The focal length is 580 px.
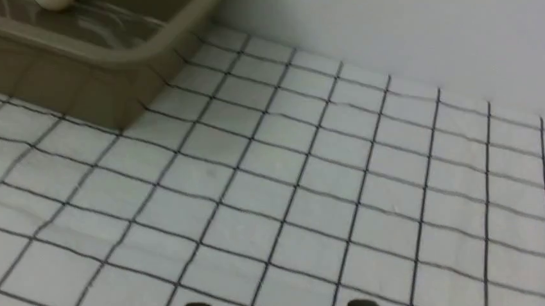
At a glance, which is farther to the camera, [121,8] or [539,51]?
[121,8]

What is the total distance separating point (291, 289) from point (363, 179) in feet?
0.356

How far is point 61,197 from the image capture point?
0.341 m

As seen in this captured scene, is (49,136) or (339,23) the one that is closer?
(49,136)

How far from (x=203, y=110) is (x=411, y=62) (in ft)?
0.645

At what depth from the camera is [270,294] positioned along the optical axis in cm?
32.0

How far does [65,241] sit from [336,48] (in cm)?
30.6

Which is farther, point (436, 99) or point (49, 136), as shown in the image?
point (436, 99)

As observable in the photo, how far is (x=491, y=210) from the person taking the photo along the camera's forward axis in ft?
1.285

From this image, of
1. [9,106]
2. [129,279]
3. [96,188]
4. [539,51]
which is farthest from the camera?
[539,51]

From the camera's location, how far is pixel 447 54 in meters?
0.502

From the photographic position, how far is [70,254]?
31.5 centimetres

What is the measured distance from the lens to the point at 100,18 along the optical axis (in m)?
0.522

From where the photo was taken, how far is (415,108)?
18.34 inches

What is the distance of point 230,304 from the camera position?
31.2 cm

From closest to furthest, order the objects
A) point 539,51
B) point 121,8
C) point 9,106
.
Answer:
1. point 9,106
2. point 539,51
3. point 121,8

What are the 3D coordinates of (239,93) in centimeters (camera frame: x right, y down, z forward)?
(-2.5, -4.6, 45.4)

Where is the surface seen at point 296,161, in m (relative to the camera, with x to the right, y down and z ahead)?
(0.017, 0.006, 0.403)

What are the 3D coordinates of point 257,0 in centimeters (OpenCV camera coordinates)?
(-1.4, -13.5, 52.6)

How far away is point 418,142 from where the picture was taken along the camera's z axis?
437mm

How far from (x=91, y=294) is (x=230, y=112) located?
0.182m

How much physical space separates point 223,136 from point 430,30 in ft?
0.676

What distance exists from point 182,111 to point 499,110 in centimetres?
25.4
